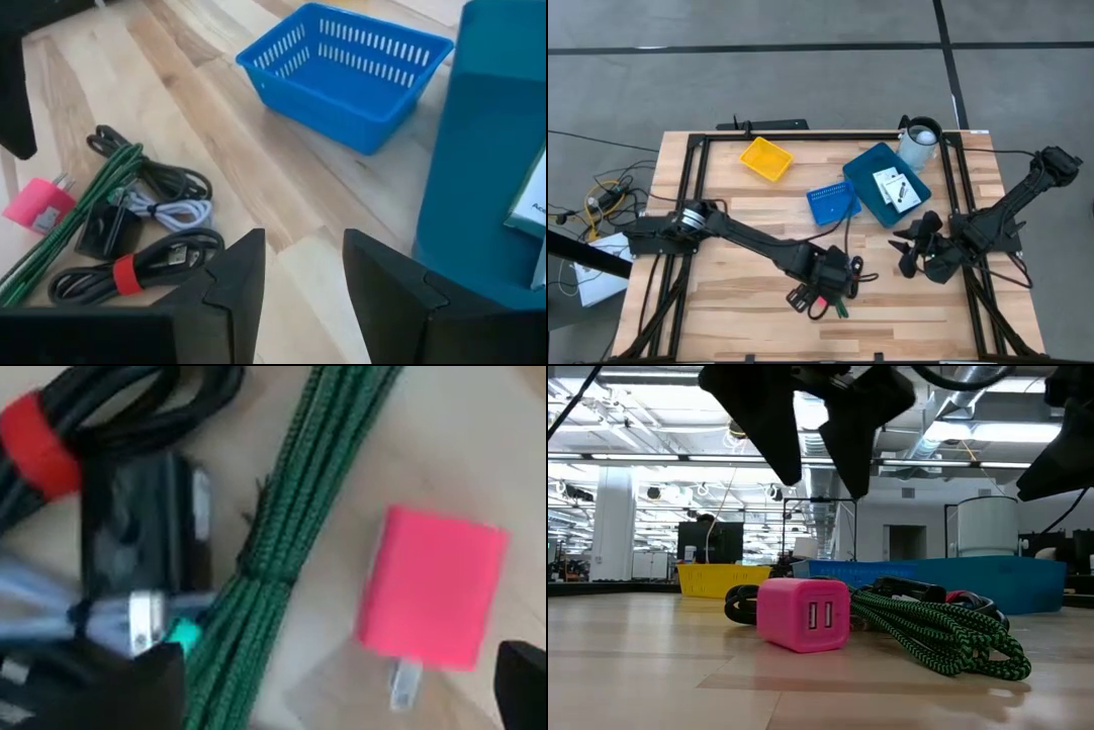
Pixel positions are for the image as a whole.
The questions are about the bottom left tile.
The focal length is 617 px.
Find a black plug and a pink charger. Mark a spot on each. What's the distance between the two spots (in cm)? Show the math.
Black plug: pixel (135, 528), depth ≈ 16.5 cm
Pink charger: pixel (435, 588), depth ≈ 16.0 cm
Offset in the image plane ≈ 8.1 cm
Depth offset = 16.5 - 16.0 = 0.5 cm
Total distance = sqrt(offset in the image plane^2 + depth offset^2) = sqrt(8.1^2 + 0.5^2) = 8.1 cm
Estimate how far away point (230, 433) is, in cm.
19.1
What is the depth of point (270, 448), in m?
0.19
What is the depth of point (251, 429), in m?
0.19
